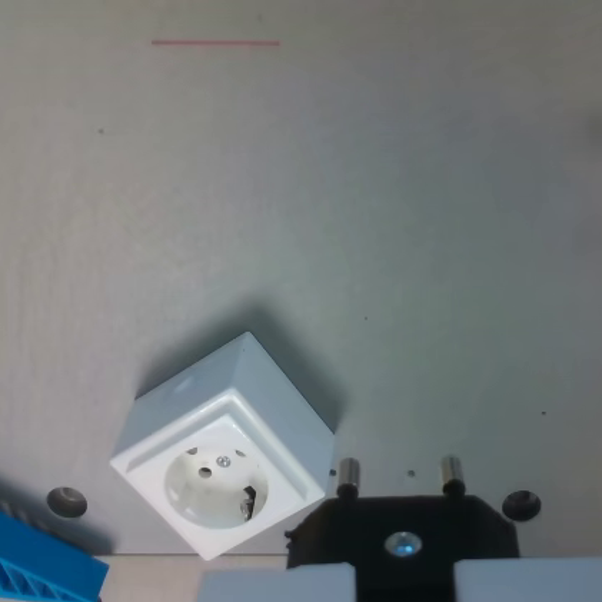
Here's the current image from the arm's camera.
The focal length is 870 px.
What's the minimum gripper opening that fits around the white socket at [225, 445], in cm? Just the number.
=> 7
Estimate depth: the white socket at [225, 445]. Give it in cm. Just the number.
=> 33
